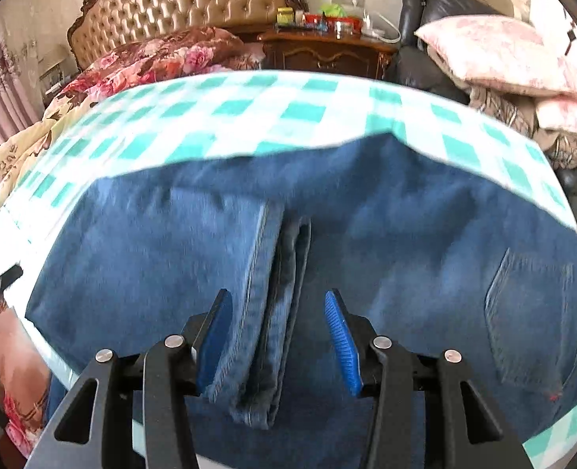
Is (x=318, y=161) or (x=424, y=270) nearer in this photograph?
(x=424, y=270)

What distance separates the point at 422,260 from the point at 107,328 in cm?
25.1

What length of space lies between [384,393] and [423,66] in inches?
32.66

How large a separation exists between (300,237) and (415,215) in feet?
0.310

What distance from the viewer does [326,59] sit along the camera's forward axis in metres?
0.795

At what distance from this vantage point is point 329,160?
205 mm

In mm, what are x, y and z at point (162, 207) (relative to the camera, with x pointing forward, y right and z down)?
(201, -115, -25)

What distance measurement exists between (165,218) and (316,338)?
158 mm

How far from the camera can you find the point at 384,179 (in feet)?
0.636

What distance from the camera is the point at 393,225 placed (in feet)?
0.565

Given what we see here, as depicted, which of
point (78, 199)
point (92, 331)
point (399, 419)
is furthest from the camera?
point (78, 199)

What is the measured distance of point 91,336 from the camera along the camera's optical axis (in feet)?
0.457

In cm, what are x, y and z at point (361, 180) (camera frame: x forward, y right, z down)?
(19.2, 6.1, -4.5)

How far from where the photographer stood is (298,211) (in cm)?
18.3

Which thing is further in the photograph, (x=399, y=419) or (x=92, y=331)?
(x=92, y=331)

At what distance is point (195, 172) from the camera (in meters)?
0.219

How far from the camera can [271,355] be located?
0.130m

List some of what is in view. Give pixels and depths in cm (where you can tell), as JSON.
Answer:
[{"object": "back pocket", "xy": [527, 312]}, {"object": "green-and-white checked cloth", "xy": [239, 104], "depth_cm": 32.8}, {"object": "dark wooden nightstand", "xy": [325, 52], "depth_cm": 77.4}, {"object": "leg hems", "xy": [274, 309], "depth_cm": 14.5}]
